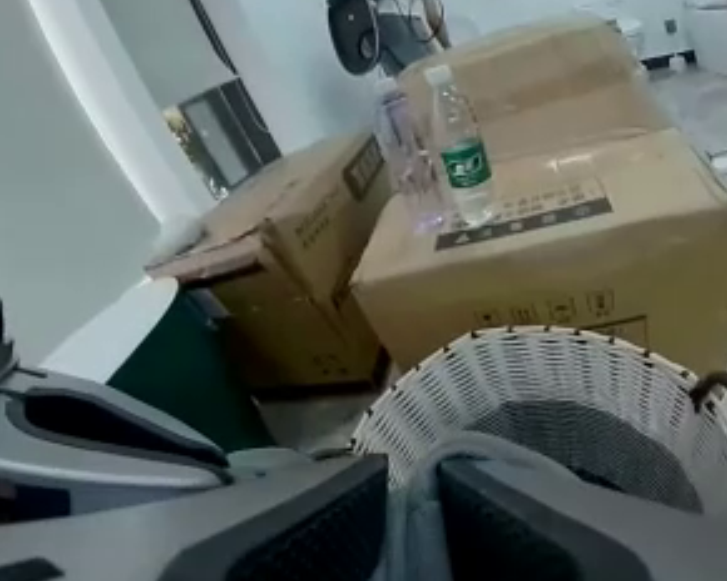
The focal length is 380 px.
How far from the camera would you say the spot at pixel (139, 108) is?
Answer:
111.9 cm
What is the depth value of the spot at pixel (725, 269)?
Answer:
34.6 cm
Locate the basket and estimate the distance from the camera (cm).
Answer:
(592, 381), 38.8 cm
